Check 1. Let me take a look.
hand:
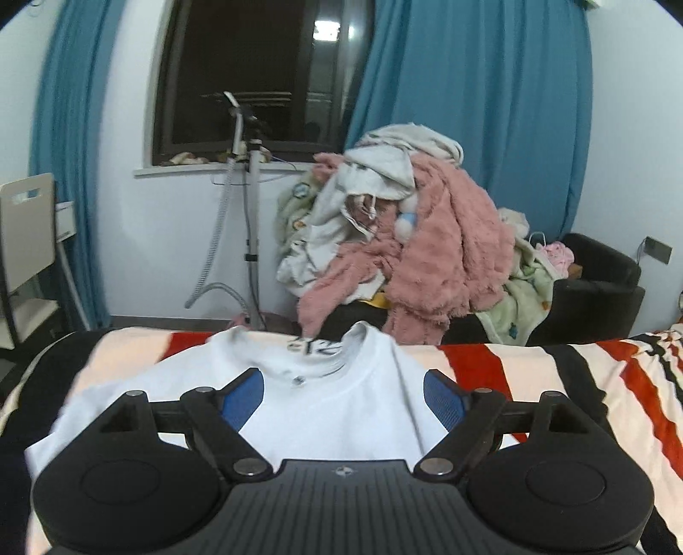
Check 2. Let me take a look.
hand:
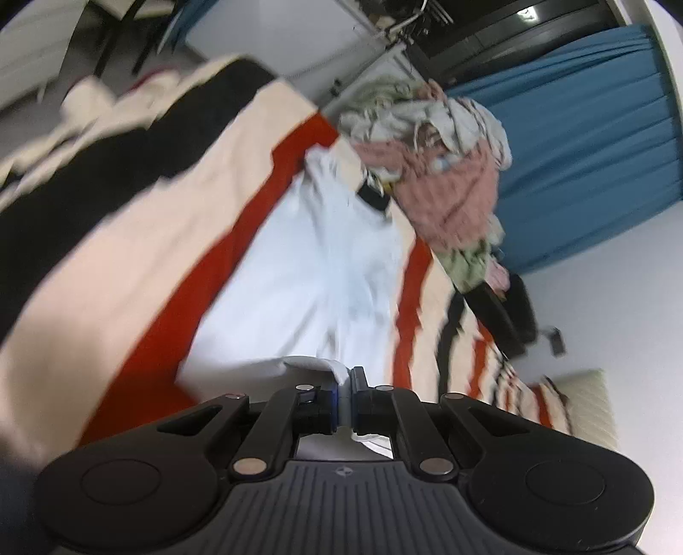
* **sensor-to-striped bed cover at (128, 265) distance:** 25.7 cm
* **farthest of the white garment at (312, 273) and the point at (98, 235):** the white garment at (312, 273)
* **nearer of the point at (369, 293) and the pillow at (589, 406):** the point at (369, 293)
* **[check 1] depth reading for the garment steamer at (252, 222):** 111.7 cm
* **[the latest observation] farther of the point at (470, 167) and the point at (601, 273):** the point at (601, 273)
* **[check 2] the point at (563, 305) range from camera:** 178.8 cm
